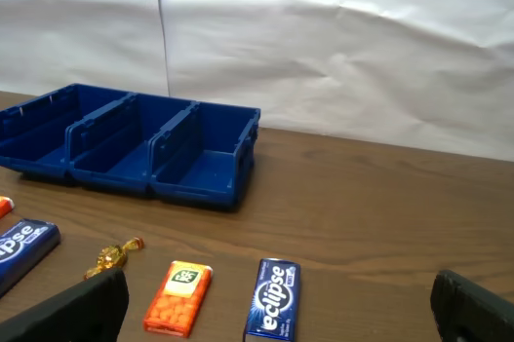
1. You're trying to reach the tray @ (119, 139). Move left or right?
Left
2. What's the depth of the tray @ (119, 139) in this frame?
45.2 cm
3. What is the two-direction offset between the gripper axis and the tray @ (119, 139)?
Left: 23.9 cm / down: 10.1 cm
